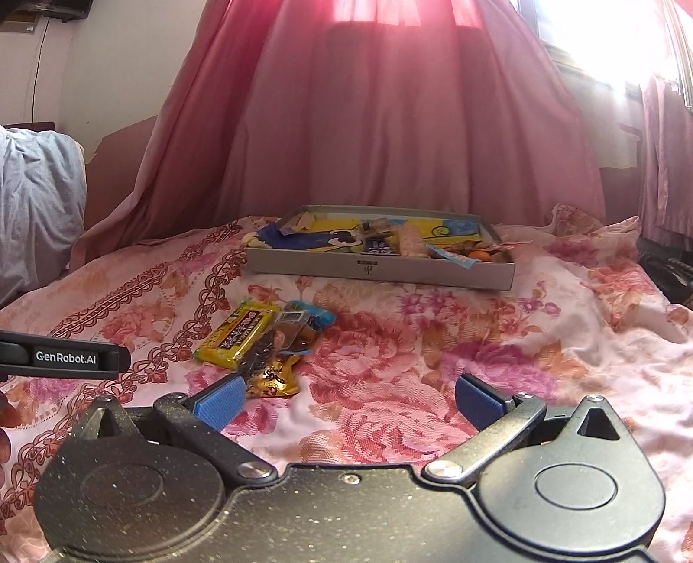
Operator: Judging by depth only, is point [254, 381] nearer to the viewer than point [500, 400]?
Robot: no
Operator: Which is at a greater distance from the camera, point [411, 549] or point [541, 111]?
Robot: point [541, 111]
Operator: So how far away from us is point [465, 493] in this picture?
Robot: around 2.0 inches
